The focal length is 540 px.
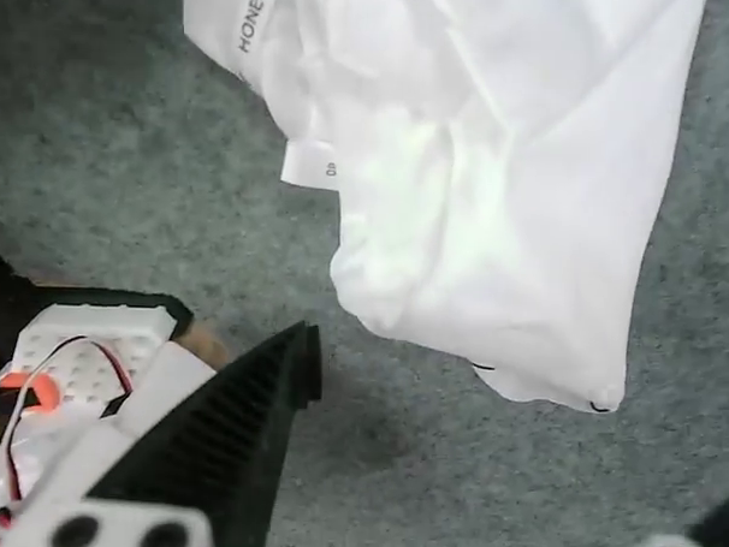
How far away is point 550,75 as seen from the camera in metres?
0.131

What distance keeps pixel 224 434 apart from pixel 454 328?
0.071 m

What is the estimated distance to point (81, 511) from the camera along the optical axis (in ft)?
0.241

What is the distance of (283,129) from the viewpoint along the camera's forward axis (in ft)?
0.507

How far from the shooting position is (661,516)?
0.875ft

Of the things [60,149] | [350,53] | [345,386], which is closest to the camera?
[350,53]

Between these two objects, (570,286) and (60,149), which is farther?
(60,149)

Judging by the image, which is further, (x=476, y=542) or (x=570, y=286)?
(x=476, y=542)

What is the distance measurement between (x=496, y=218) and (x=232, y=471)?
8.8 cm

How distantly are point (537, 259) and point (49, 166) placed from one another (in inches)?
6.59

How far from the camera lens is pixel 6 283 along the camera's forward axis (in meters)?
0.217

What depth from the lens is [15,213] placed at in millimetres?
202

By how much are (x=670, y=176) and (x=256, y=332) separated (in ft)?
0.528

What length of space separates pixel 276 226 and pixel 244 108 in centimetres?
4.3

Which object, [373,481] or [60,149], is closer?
[60,149]

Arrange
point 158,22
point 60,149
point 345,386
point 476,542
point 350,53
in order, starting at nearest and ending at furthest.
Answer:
point 350,53 < point 158,22 < point 60,149 < point 345,386 < point 476,542

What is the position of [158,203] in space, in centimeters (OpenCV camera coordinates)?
(-7.5, -2.5, 19.7)

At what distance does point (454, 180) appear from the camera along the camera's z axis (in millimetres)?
141

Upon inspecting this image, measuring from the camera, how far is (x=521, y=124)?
0.442 ft

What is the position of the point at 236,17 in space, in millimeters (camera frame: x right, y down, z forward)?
(-34, -68, 144)

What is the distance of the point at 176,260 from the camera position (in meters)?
0.210

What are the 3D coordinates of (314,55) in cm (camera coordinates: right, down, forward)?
(-1.3, -5.5, 13.7)

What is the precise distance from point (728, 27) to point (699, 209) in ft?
0.189
